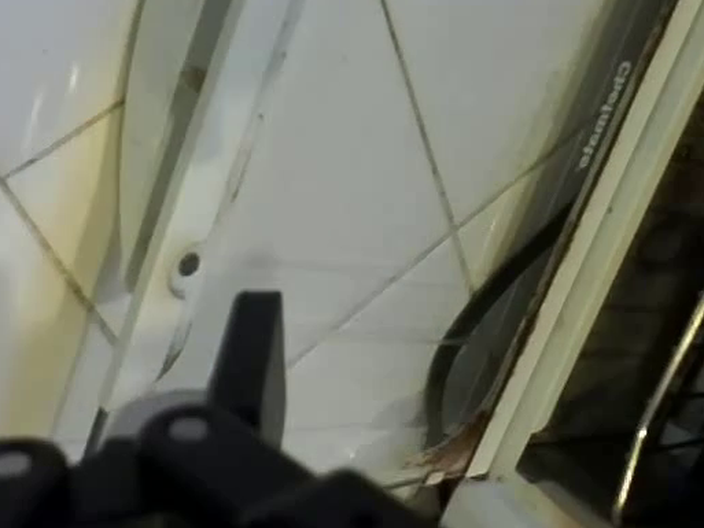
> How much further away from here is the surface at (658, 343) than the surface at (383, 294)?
~8.8 cm.
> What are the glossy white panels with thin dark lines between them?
They are white tiles with dirty grout lines.
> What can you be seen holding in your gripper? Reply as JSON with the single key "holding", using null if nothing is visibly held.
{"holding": null}
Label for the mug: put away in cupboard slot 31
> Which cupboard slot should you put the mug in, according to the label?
Slot 31
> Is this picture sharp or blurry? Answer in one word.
Blurry
